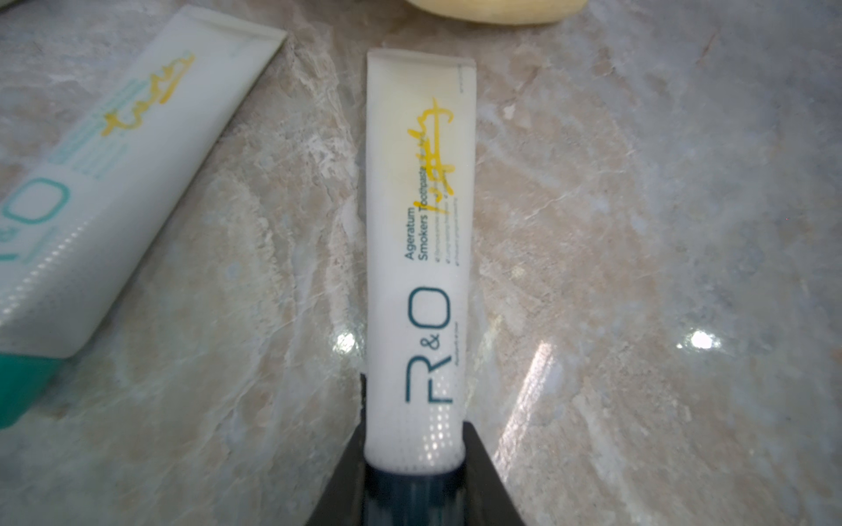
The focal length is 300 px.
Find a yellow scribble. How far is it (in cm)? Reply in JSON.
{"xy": [171, 77], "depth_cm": 10.6}
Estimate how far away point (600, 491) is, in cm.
10.1
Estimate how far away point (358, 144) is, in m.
0.12
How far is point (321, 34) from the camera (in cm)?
13.6
